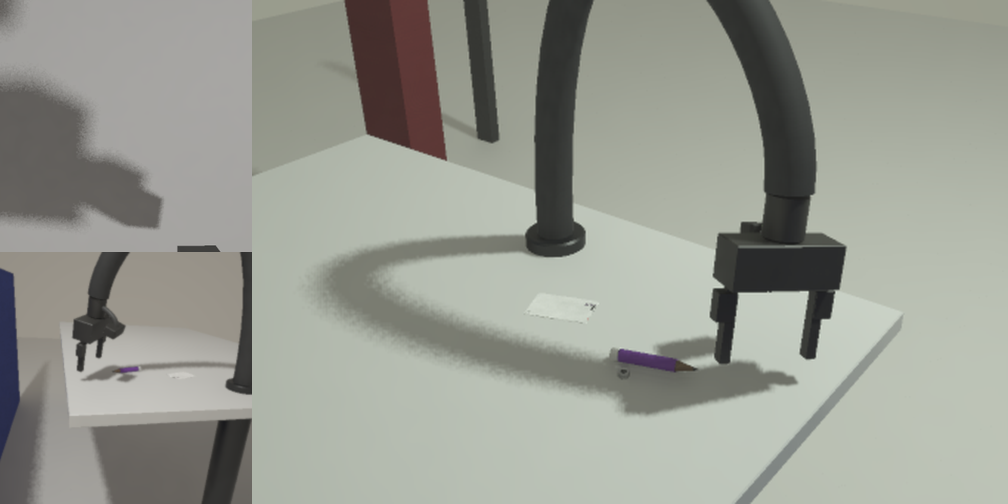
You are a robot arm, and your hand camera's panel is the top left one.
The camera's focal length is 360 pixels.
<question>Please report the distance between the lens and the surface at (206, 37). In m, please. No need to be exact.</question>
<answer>The depth is 0.13 m.</answer>
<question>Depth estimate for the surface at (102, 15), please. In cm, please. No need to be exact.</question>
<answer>That's 13 cm.</answer>
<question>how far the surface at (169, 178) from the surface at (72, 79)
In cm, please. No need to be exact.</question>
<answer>I'd say 6 cm.</answer>
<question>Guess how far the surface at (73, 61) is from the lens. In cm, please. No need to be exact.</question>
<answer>The depth is 14 cm.</answer>
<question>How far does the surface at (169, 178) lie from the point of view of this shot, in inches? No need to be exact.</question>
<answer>6 in from the camera.</answer>
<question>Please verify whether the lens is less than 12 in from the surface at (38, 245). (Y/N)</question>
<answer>Y</answer>
